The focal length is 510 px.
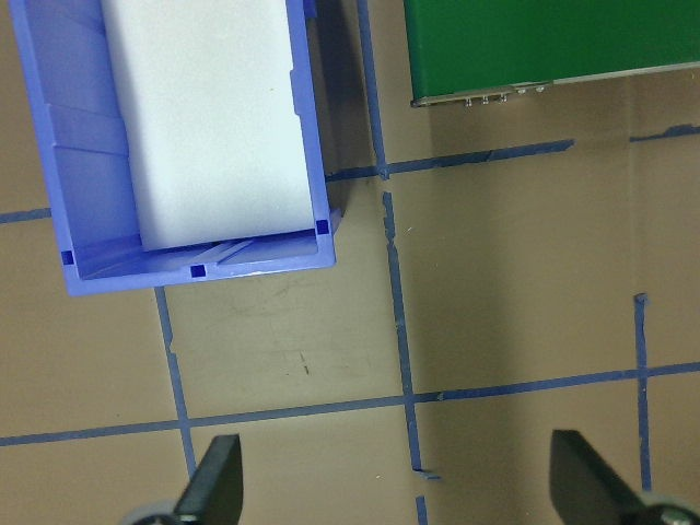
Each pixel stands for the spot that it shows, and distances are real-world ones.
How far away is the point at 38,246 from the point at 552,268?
523 millimetres

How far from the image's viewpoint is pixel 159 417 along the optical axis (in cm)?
54.7

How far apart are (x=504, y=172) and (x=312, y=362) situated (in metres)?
0.273

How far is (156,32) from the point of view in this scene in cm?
45.2

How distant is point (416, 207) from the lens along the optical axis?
49.9 centimetres

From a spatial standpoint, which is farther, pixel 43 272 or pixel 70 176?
pixel 43 272

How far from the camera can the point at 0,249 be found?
0.521m

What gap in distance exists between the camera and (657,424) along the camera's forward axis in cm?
52.9

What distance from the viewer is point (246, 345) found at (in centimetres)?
53.0

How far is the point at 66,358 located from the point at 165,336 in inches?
4.43

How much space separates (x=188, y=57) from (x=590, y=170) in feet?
1.278

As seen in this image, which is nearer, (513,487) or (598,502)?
(598,502)

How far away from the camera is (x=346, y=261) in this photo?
0.511 meters

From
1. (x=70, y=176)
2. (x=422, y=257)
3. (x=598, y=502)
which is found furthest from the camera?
(x=422, y=257)

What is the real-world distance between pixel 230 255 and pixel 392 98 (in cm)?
21.6

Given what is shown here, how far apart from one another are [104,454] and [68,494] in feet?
0.226

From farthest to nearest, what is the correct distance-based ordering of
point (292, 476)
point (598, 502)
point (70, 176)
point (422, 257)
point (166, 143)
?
point (292, 476)
point (422, 257)
point (166, 143)
point (70, 176)
point (598, 502)

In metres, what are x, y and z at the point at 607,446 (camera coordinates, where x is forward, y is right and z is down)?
(0.535, 0.268, 0.195)

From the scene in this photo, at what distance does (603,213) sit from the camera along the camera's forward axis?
0.494m

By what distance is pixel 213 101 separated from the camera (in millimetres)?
461

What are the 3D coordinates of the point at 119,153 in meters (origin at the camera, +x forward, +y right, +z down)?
(0.451, -0.209, -0.097)

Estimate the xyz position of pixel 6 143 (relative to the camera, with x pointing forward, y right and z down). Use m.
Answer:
(0.502, -0.347, -0.119)
